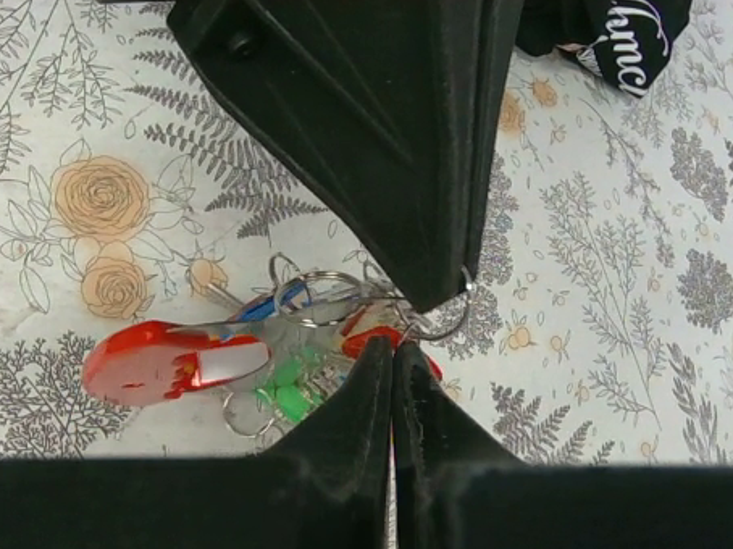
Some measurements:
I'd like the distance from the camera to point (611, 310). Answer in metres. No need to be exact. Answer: Point (611, 310) sits about 0.39 m away.
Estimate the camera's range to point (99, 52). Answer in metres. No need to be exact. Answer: Close to 0.30 m.
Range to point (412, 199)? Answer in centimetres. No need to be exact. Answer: I'd estimate 14 cm.
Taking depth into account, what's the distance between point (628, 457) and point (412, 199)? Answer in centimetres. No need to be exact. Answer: 30 cm
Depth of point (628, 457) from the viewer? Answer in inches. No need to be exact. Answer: I'd estimate 14 in.
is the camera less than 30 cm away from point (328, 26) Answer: Yes
